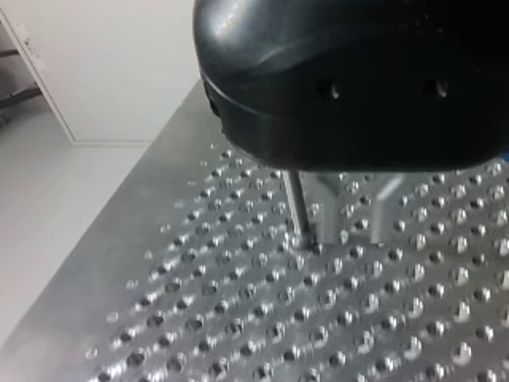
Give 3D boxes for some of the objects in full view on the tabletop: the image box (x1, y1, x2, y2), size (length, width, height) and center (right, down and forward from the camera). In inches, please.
- metal rod: [283, 170, 310, 247]; [0.3, 0.3, 1.7]; [0.9, 0.4, 9.6] in

